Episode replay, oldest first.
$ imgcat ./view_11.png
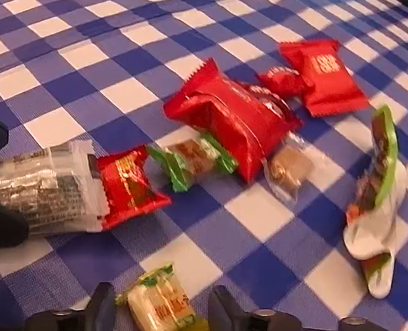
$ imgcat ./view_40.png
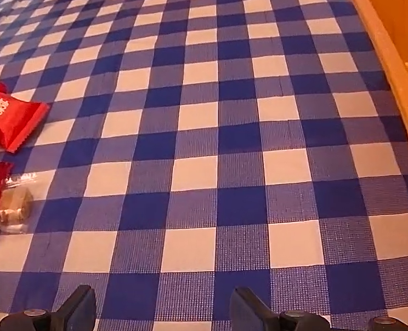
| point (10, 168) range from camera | 28.2 centimetres. |
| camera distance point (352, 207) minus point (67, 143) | -7.5 centimetres. |
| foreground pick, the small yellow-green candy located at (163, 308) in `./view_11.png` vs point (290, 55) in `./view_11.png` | The small yellow-green candy located at (163, 308) in `./view_11.png`. |
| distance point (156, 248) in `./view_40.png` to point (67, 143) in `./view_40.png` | 12.2 centimetres. |
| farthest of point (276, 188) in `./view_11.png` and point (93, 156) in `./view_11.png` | Point (276, 188) in `./view_11.png`. |
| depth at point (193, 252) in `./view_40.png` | 21.1 centimetres. |
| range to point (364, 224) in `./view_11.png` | 18.5 centimetres. |
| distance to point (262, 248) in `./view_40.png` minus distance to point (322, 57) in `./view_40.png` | -11.2 centimetres. |
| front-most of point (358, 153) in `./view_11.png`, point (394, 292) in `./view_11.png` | Point (394, 292) in `./view_11.png`. |
